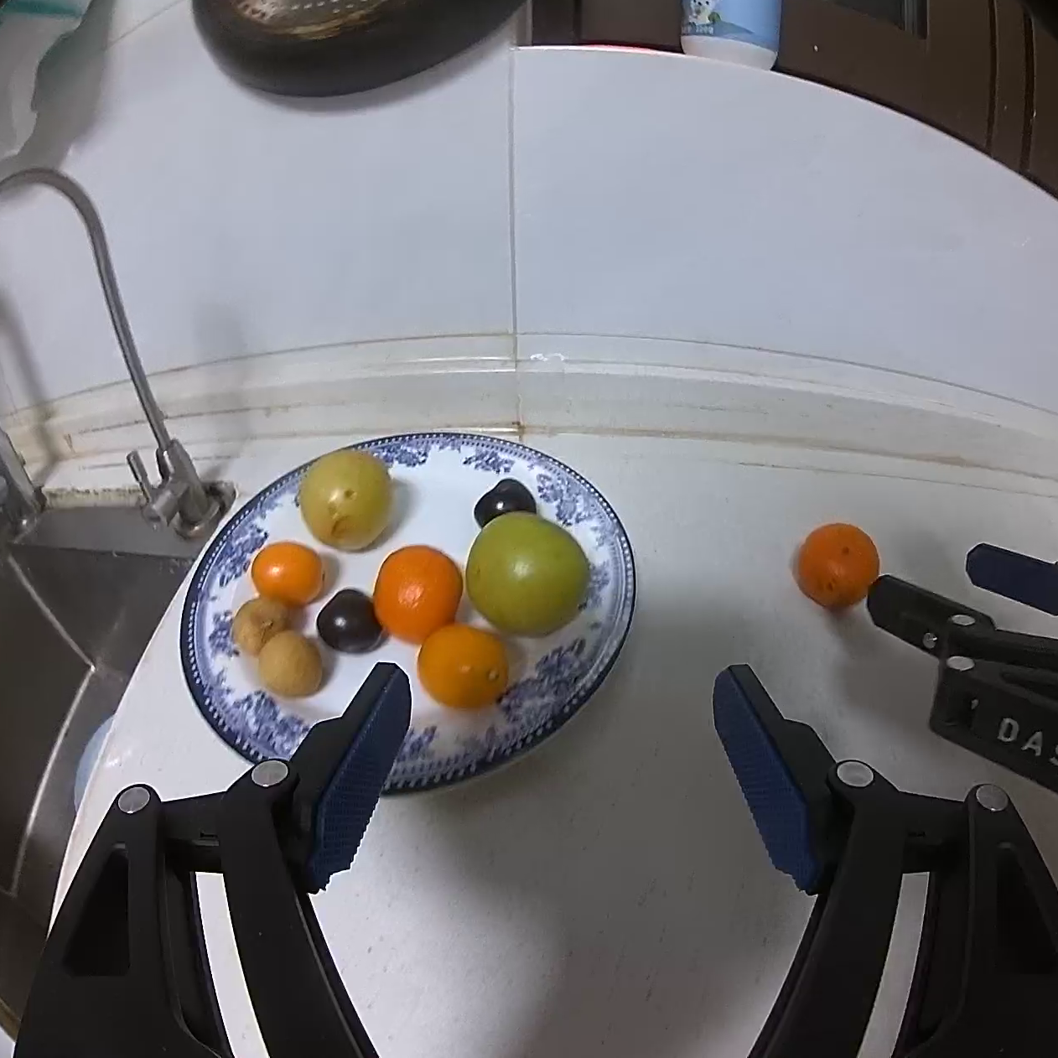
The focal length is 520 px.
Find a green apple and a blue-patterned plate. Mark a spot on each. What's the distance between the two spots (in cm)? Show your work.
Green apple: pixel (526, 573), depth ≈ 18.8 cm
Blue-patterned plate: pixel (567, 688), depth ≈ 18.3 cm
Difference in the image plane ≈ 4.5 cm
Depth difference = 18.8 - 18.3 = 0.5 cm
Straight-line distance = sqrt(difference in the image plane^2 + depth difference^2) = sqrt(4.5^2 + 0.5^2) = 4.5 cm
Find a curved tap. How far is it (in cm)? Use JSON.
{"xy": [165, 489], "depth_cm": 25.1}
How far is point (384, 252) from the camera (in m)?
0.265
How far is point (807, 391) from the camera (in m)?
0.306
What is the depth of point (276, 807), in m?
0.065
